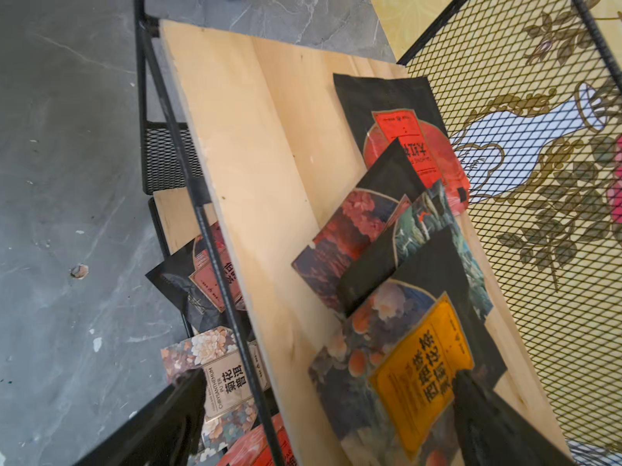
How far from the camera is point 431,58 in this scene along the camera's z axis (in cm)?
47.3

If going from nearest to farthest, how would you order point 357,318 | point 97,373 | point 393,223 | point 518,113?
1. point 357,318
2. point 393,223
3. point 97,373
4. point 518,113

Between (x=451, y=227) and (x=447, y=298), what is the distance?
3.7 centimetres

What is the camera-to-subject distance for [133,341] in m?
0.205

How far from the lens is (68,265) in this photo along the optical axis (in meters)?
0.201

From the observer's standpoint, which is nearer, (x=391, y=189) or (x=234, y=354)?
(x=391, y=189)

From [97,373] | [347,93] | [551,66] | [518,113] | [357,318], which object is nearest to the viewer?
[357,318]

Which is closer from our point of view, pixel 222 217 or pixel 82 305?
pixel 222 217

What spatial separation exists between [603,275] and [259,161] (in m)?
0.528

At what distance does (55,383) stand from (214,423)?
0.106 m

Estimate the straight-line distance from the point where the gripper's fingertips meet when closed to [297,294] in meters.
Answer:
0.032

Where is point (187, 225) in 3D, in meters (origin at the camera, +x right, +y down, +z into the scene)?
(-0.109, -0.006, 0.239)

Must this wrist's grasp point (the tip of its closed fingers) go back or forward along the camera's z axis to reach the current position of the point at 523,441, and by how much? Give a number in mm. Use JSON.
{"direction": "back", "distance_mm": 34}

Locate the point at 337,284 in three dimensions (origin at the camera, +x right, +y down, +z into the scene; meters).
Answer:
(0.011, 0.019, 0.101)

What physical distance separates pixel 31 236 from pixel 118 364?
10.4 centimetres

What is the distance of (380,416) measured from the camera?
0.088 m

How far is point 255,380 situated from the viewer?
93 mm

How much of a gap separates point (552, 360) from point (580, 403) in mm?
75

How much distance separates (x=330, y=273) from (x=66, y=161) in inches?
9.52

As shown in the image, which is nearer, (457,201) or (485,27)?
(457,201)

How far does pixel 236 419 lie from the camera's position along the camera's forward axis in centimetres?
20.5

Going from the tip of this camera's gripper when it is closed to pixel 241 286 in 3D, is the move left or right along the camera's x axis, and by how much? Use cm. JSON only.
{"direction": "left", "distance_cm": 3.0}

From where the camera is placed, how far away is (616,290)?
356mm

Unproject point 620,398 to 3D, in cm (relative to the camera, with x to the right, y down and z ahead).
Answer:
(48.3, 24.2, 38.0)

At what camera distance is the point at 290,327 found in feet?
0.301

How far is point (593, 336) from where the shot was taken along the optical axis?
38.7cm

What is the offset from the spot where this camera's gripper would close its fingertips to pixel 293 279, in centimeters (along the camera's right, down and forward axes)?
(-1.2, -3.5, 0.3)
